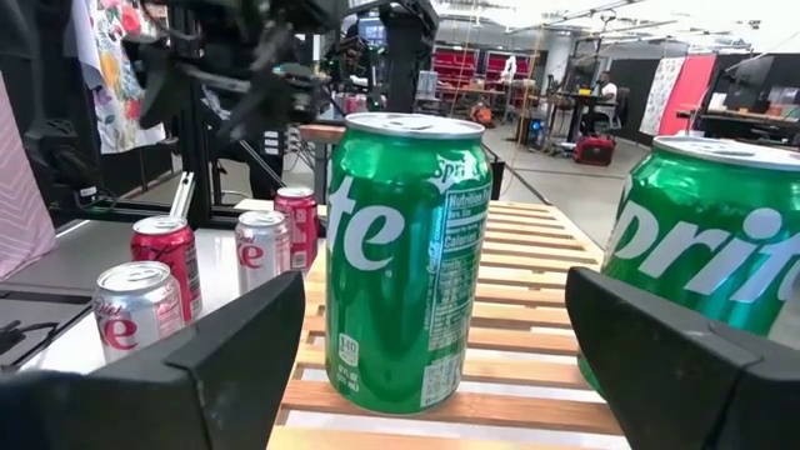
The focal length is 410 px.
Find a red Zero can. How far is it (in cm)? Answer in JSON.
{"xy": [138, 295], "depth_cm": 34.5}
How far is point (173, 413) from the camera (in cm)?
5.3
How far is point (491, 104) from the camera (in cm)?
527.6
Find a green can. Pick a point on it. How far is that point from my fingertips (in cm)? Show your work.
Where the fingertips would meet: pixel (438, 294), depth ≈ 10.9 cm
Green can: pixel (409, 189), depth ≈ 13.9 cm
Ahead = object depth − fingertip depth = 13.9 − 10.9 = 3.0 cm
Right of the fingertips ≈ -0.7 cm
Down from the fingertips ≈ -3.1 cm
Straight-line distance = √(ahead² + right² + down²) = √(3.0² + (-0.7)² + (-3.1)²) = 4.4 cm
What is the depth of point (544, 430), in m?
0.188
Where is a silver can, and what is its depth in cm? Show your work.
Pixel: (263, 229)
Edge pixels: (238, 253), (289, 249)
Apparent size = √((289 − 238)² + (253 − 249)²) = 51 px
Actual size ≈ 6.1 cm
Depth = focal length × actual size ÷ apparent size = 410 × 6.1 ÷ 51 = 49.0 cm
